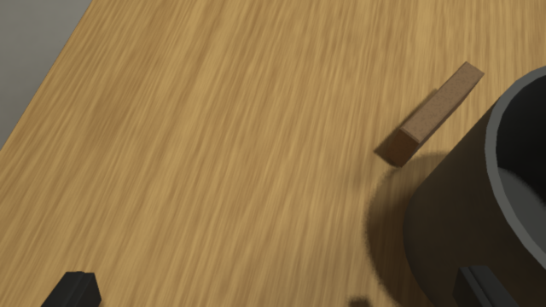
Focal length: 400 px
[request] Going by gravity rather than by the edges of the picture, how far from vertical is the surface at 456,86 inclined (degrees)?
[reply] 90°
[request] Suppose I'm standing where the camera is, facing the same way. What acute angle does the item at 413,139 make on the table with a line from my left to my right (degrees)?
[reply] 45°
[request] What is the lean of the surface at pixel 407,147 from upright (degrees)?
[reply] 0°
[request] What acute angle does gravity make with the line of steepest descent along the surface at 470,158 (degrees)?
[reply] 0°
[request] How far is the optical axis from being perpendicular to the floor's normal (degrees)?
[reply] 64°
